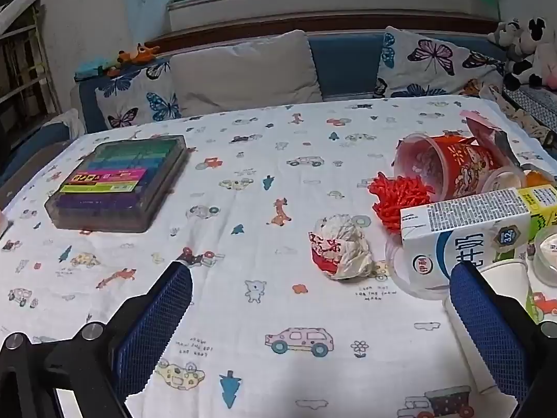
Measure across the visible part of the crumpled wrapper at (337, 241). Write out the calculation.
Real size ~ 5.7 cm
Edges: (329, 217), (349, 278)
Size in the image = sqrt((349 - 329)**2 + (278 - 217)**2) = 64 px
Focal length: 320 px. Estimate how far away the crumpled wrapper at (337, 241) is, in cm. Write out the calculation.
Distance = focal length * real size / size in the image = 320 * 5.7 / 64 = 28.5 cm
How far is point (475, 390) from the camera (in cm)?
17.4
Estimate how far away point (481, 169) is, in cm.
33.7
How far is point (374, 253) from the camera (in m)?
0.308
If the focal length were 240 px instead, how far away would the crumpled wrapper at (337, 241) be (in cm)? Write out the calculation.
Distance = focal length * real size / size in the image = 240 * 5.7 / 64 = 21.4 cm
